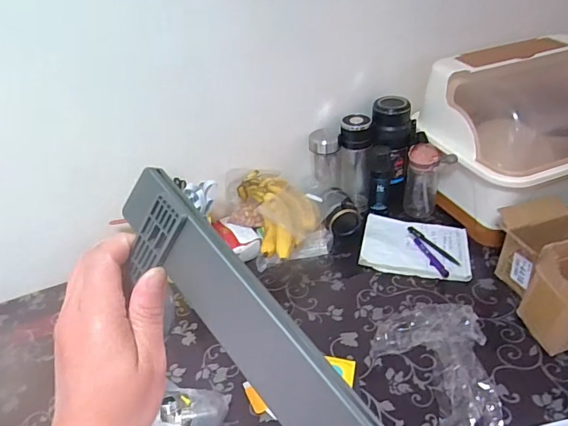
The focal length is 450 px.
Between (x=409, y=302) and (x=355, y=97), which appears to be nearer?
(x=409, y=302)

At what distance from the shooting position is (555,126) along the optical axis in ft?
2.747

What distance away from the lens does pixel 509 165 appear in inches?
31.86

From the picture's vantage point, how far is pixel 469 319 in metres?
0.695

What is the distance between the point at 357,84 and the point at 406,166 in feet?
0.678

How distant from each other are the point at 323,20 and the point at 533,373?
2.420ft

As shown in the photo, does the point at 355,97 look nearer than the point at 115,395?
No

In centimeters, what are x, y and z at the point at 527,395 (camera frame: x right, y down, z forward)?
(35.9, 26.9, 66.4)

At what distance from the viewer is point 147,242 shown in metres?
0.267

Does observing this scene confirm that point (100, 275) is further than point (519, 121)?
No

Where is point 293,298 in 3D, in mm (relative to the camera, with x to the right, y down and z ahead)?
(18, 164, 851)

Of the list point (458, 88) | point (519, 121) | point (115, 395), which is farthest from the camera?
point (458, 88)

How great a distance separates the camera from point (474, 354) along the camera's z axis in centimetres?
69.0

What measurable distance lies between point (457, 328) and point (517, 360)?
0.112m

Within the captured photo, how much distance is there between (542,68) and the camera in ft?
2.848

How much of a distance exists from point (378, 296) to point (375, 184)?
0.253 m

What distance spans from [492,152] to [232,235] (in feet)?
1.724

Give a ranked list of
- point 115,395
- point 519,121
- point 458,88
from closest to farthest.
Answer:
point 115,395, point 519,121, point 458,88

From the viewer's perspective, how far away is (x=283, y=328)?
0.729 feet

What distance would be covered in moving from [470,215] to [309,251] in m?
0.338

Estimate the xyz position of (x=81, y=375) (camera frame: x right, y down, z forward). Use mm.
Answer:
(-109, 87, 237)

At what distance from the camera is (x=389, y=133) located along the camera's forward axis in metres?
0.944

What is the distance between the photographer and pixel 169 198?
25.9cm
